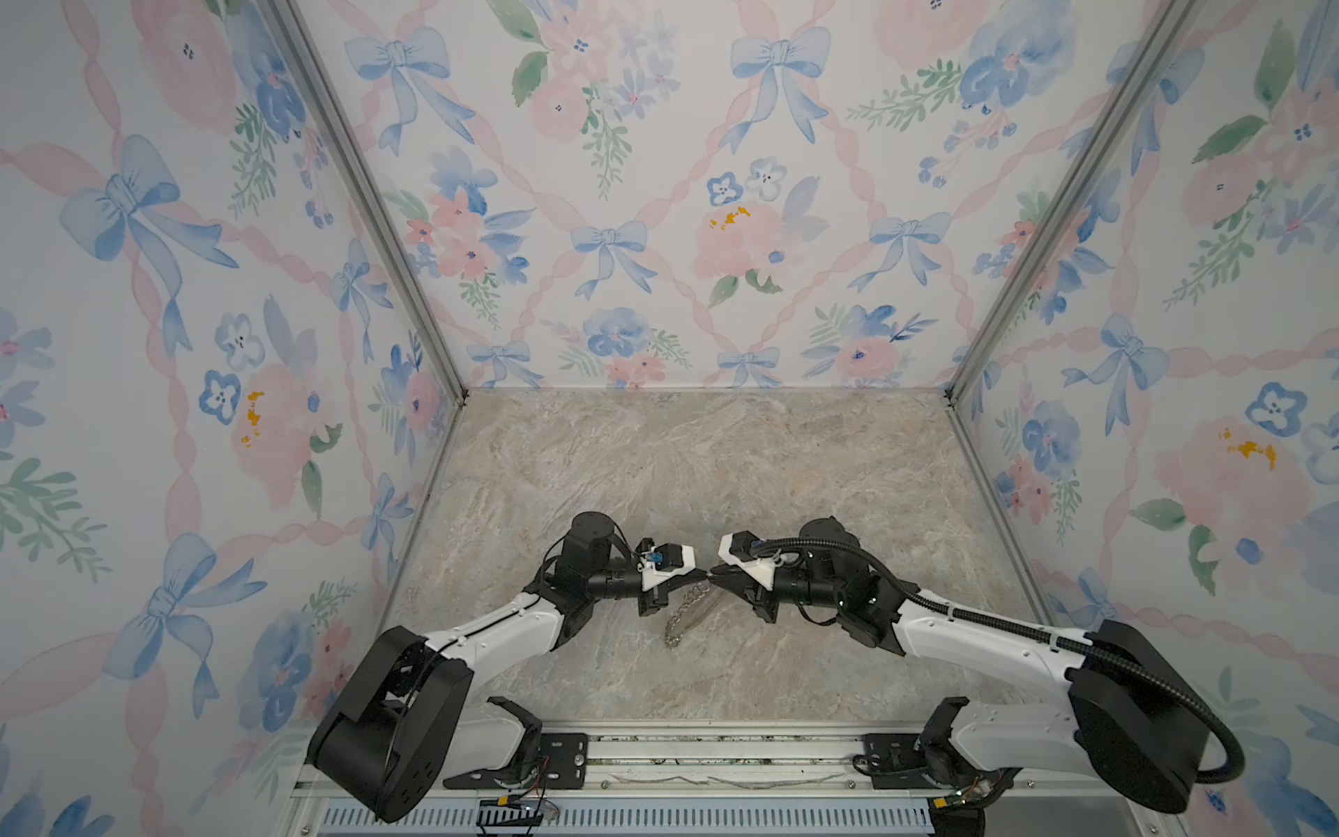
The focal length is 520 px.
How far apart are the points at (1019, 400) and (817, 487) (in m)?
0.438
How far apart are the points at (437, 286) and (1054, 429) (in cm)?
121.5
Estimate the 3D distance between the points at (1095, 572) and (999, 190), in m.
0.667
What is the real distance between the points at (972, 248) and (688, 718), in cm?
98.3
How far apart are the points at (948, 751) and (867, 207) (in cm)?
86.0
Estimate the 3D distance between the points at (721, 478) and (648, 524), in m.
0.183
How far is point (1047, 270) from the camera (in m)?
0.973
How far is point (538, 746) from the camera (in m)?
0.684
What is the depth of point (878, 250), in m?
0.998
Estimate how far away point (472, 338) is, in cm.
115.4
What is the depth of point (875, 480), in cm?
108.3
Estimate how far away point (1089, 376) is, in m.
0.874
